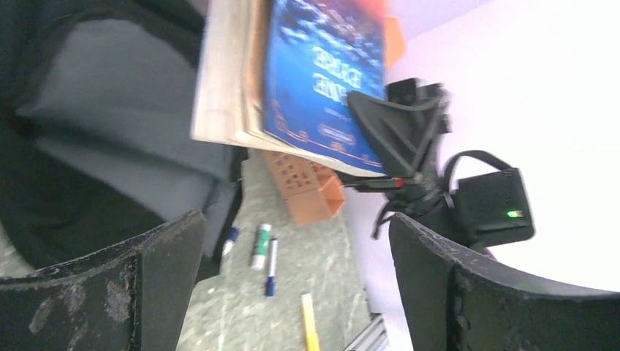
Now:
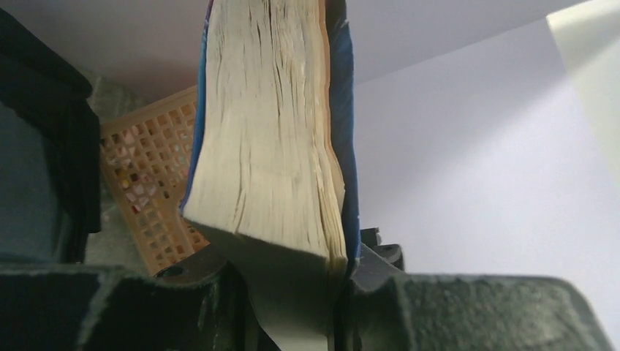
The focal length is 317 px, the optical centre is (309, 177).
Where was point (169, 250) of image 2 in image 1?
[295, 176]
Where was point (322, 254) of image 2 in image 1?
moved
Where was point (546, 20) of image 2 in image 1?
out of view
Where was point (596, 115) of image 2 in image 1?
out of view
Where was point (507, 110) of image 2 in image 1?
out of view
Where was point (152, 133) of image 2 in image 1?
hidden
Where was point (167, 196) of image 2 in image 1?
hidden
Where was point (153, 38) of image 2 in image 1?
out of view
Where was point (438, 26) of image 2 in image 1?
out of view
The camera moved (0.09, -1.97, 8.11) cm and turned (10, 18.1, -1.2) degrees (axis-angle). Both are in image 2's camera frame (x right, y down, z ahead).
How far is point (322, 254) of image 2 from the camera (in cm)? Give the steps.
Same point in image 1: it moved, so can't triangulate
Depth ≈ 6.7 cm
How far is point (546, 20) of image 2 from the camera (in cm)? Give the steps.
Same point in image 1: out of view, so can't triangulate
Depth ≈ 71.0 cm
